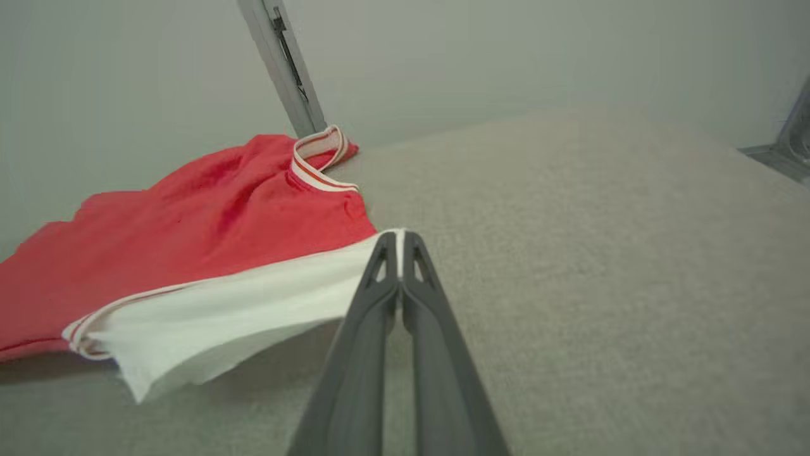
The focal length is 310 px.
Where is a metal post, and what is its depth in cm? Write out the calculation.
Location: (281, 63)
Opposite edges: (267, 70), (301, 56)
Size in the image = √((301 - 267)² + (70 - 56)²) = 37 px
Actual size ≈ 6.6 cm
Distance from the camera = focal length · actual size / size in the image = 310 · 6.6 / 37 = 55.3 cm
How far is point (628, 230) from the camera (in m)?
0.178
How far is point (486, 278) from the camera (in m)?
0.168
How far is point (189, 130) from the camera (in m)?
0.593
